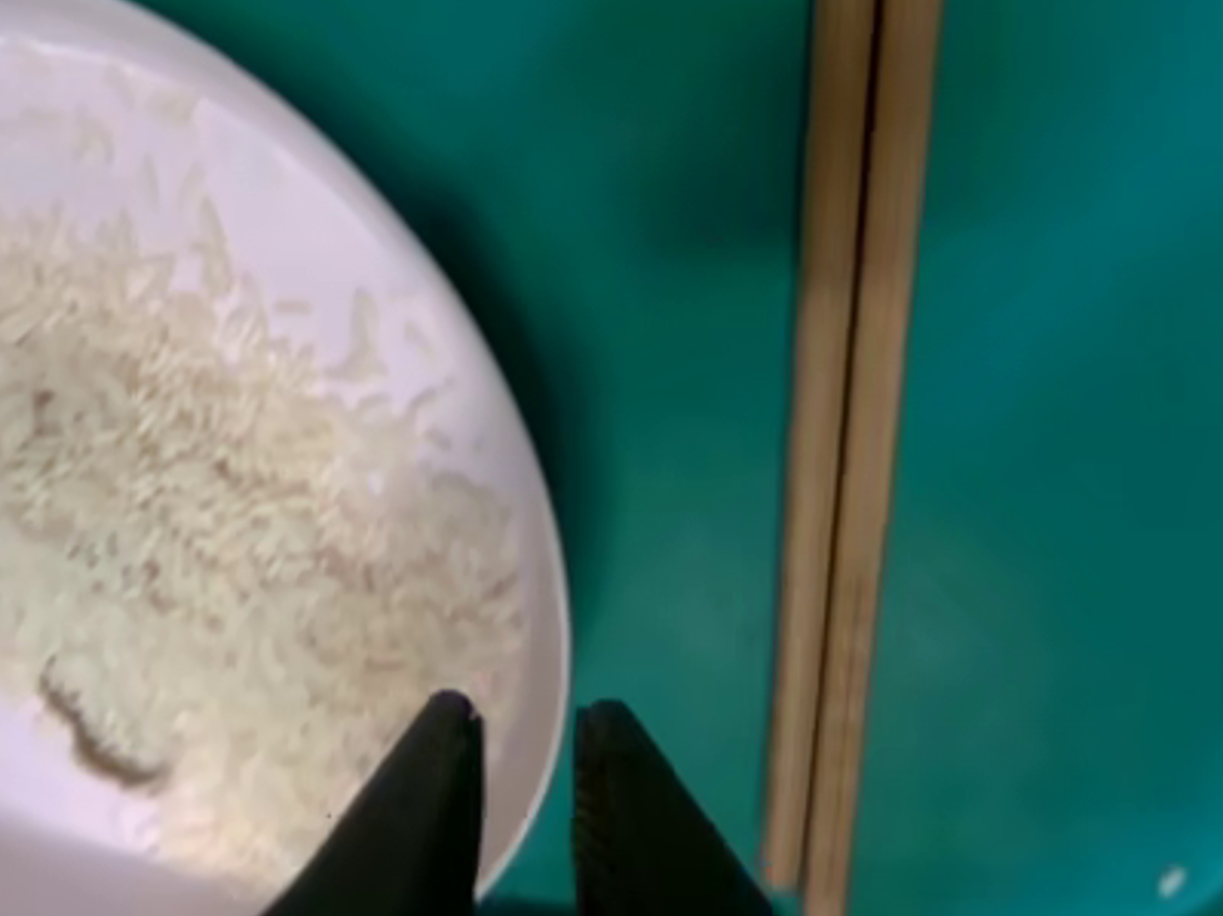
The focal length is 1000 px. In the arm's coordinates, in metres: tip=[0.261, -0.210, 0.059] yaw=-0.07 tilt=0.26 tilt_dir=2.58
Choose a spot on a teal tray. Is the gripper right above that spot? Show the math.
Teal tray: at (1141, 298)
Going straight down, the gripper lands at: (616, 481)
Offset right in the image: about 0.067 m
Offset up in the image: about 0.034 m
Image right, in the arm's axes = (cos(yaw), sin(yaw)) = (cos(-0.07), sin(-0.07)) = (0.998, -0.070)
Image up, in the arm's axes = (-sin(yaw), cos(yaw)) = (0.070, 0.998)
Move = offset right * image right + offset up * image up = 0.067 * (0.998, -0.070) + 0.034 * (0.070, 0.998) = (0.069, 0.029) m
New position = tip + move = (0.261, -0.210) + (0.069, 0.029) = (0.330, -0.181) m
Length of the move = sqrt(0.069^2 + 0.029^2) = 0.075 m
Lined up (within 0.02 m)? 0.075 >= 0.02, so no
